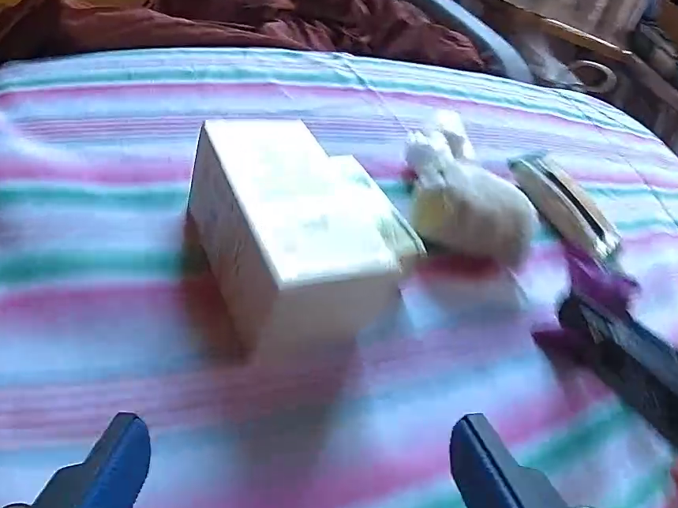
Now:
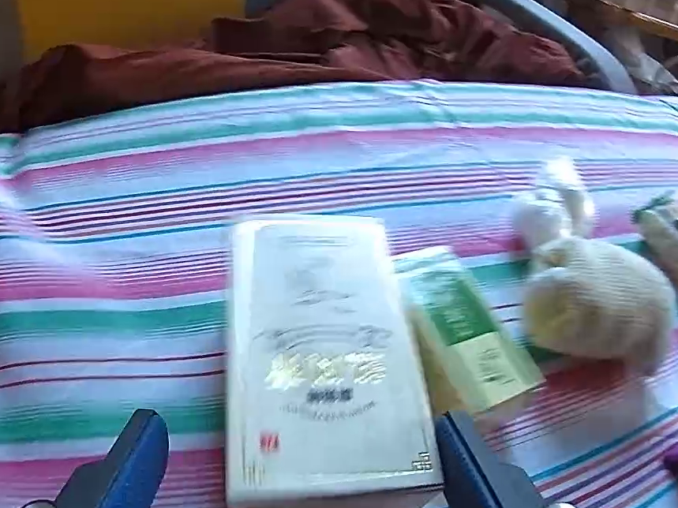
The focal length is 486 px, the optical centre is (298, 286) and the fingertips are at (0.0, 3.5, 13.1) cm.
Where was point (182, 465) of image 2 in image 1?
[160, 296]
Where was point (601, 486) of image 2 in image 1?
[480, 340]
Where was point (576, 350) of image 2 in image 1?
[453, 241]
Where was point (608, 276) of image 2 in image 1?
[479, 187]
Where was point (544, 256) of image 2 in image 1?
[428, 172]
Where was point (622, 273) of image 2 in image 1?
[491, 187]
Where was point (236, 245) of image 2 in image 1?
[201, 139]
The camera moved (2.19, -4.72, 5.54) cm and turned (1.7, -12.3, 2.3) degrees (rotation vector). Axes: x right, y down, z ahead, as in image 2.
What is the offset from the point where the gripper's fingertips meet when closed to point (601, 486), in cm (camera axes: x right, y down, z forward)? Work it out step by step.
In image 1: (480, 340)
Lens distortion: too large to triangulate
Estimated depth: about 14.8 cm
Right of the camera: about 11.6 cm
Down from the camera: about 7.7 cm
From the fingertips = (right, down, depth) - fingertips = (11.6, 7.7, 14.8) - (0.0, 3.5, 13.1) = (11.6, 4.2, 1.7) cm
Between the fingers? no
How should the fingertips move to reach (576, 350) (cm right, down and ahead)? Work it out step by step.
In image 1: (453, 241)
Lens distortion: too large to triangulate
Estimated depth: about 17.0 cm
Right of the camera: about 11.1 cm
Down from the camera: about 2.6 cm
From the fingertips = (right, down, depth) - fingertips = (11.1, 2.6, 17.0) - (0.0, 3.5, 13.1) = (11.1, -0.9, 3.9) cm
Between the fingers? no
